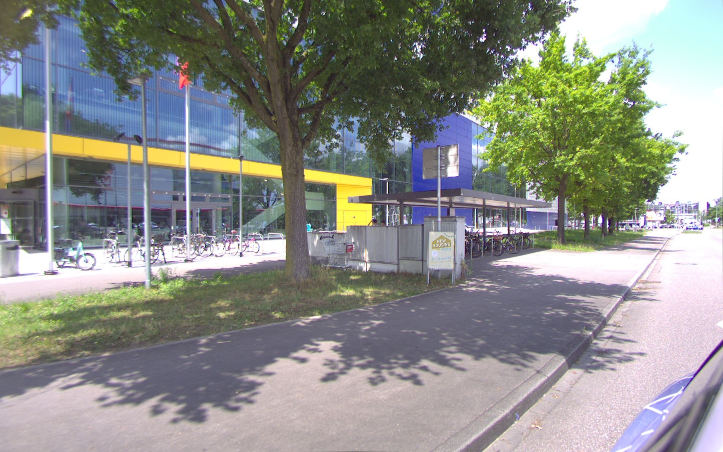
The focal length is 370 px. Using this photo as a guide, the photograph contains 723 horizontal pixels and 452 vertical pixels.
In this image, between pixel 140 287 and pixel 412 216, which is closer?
pixel 140 287

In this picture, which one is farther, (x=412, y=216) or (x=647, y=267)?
(x=412, y=216)

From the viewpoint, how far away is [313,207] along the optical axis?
5686 cm

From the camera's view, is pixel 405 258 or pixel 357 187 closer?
pixel 405 258

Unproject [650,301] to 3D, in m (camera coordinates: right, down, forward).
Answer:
(6.04, 1.58, 7.70)

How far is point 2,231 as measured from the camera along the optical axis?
18258 mm

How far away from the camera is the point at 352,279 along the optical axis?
9.63 m

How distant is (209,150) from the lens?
2246 centimetres

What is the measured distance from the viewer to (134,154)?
63.2 feet

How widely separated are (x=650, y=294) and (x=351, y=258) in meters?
7.73

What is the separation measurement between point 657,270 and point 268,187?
40525mm

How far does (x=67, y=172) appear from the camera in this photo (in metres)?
27.0

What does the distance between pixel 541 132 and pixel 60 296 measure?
961 inches

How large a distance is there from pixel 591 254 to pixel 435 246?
14.0 metres

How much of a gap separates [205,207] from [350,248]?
14982mm

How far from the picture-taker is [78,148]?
1741cm

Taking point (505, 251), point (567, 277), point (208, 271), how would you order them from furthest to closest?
point (505, 251), point (208, 271), point (567, 277)

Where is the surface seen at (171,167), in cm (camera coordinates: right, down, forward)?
(-1080, -304, 2174)

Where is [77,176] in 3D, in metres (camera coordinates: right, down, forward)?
(-22.08, -3.46, 29.52)

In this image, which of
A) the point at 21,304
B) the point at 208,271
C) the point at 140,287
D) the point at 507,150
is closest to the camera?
the point at 21,304

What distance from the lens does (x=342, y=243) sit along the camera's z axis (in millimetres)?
12212

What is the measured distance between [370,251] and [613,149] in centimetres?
1912

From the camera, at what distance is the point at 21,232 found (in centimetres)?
2007
